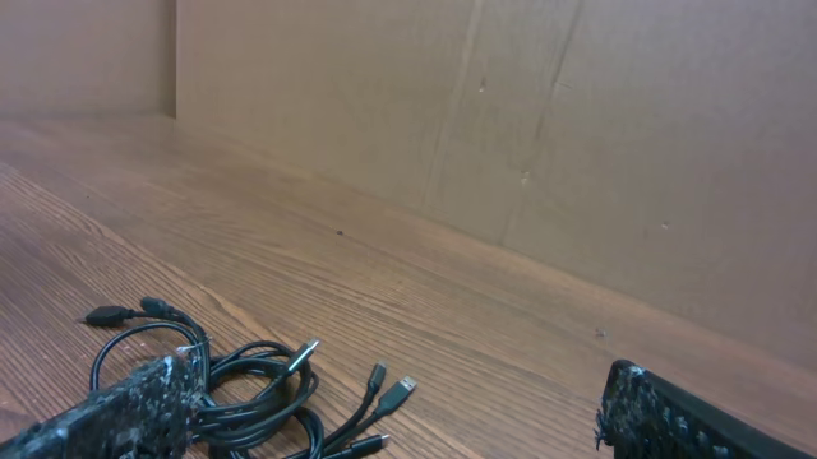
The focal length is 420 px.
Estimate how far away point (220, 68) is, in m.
0.87
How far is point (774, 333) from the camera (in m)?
0.51
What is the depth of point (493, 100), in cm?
60.6
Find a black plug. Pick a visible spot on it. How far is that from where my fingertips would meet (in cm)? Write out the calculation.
Where the fingertips would meet: at (404, 379), depth: about 9.5 cm
Black plug: at (109, 316), depth: about 34.9 cm
Forward = object depth - fingertip depth = 34.9 - 9.5 = 25.4 cm
Right of the fingertips: about -25.1 cm
Down from the fingertips: about 4.1 cm
Straight-line distance = sqrt(forward^2 + right^2 + down^2) = sqrt(25.4^2 + (-25.1)^2 + 4.1^2) = 35.9 cm
